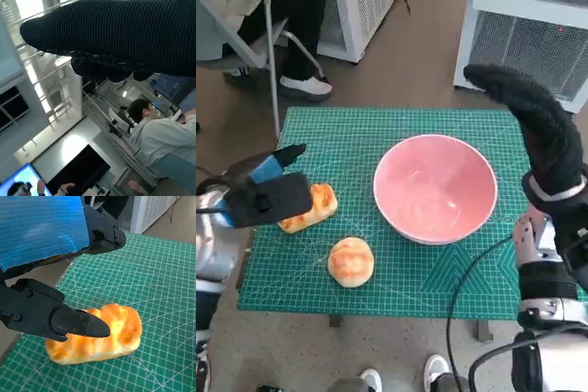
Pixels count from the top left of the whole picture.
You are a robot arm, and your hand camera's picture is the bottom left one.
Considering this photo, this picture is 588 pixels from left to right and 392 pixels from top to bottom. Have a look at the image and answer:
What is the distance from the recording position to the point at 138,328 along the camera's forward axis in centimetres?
18.1

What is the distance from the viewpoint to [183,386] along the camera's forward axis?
7.11 inches

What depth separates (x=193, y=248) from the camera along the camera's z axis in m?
0.334

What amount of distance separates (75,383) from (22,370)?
6.5 cm

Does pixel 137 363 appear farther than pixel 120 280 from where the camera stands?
No

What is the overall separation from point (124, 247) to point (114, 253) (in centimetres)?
2.8

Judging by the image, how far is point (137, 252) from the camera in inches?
12.86

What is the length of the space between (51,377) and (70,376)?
0.87 inches

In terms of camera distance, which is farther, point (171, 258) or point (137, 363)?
point (171, 258)

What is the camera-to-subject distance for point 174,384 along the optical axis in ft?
0.597

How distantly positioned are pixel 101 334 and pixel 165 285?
191mm

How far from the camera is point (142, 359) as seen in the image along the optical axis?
199mm

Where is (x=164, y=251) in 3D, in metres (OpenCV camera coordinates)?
(0.132, -0.084, 0.328)

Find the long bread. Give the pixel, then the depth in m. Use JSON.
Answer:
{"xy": [102, 347], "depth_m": 0.174}

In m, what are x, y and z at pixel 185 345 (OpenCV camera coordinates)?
(0.111, 0.065, 0.210)

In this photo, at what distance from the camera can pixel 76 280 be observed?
0.917 ft

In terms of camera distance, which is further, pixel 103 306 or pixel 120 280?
pixel 120 280

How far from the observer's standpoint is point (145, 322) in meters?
0.230
